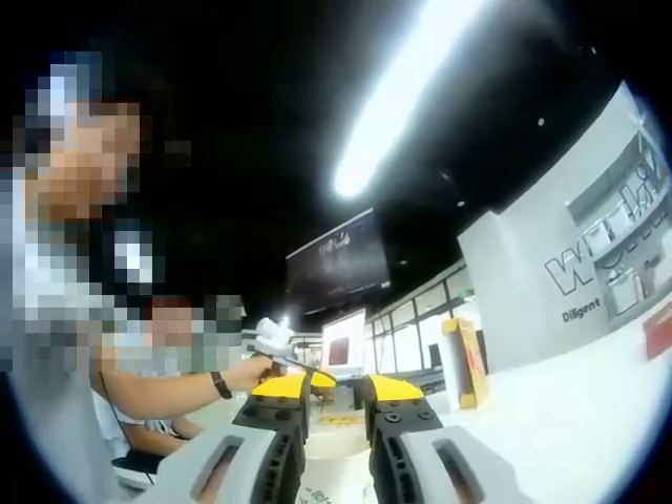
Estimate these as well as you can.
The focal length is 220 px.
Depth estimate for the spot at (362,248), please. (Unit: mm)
891 millimetres
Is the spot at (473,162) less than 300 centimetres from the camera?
yes
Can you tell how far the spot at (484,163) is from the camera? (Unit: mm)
2018 millimetres
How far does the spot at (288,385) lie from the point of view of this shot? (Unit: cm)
9.4 centimetres
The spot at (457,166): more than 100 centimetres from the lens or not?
yes
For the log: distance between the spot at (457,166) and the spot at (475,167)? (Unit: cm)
27.0 centimetres
